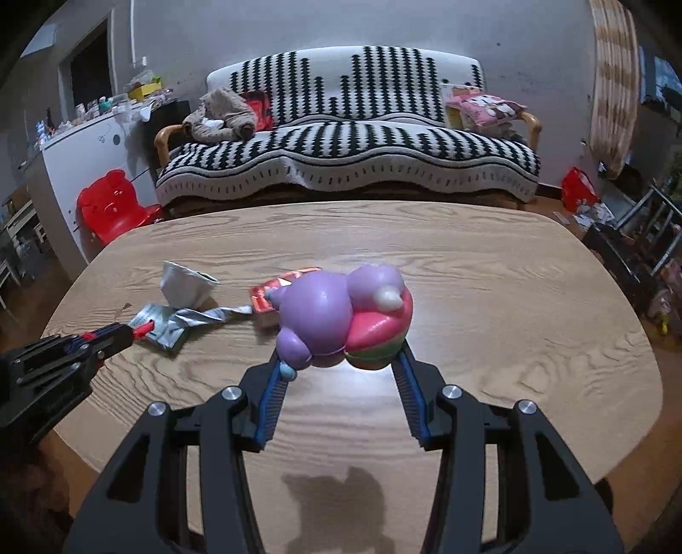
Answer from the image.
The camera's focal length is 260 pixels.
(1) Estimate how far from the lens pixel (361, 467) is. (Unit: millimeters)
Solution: Close to 171 mm.
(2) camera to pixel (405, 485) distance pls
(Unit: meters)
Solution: It's about 0.155 m away.
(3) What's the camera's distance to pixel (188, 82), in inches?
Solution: I'd estimate 44.1 in.
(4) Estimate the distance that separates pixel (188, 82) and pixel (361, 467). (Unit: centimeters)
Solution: That's roughly 200.8 cm.
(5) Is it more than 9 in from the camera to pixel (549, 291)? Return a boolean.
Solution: true
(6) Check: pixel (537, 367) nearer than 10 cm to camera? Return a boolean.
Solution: false
